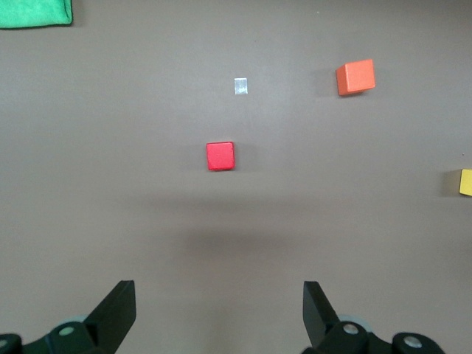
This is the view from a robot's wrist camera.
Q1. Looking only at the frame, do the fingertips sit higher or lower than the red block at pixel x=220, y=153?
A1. The fingertips are lower in the frame.

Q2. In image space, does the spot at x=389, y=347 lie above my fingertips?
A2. No.

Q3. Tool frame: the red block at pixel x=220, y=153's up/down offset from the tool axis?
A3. Roughly 3.1 inches up.

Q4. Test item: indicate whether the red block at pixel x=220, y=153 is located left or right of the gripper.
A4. Left, as far as I can tell.

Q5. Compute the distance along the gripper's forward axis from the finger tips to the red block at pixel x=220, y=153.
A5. 14.4 inches more.

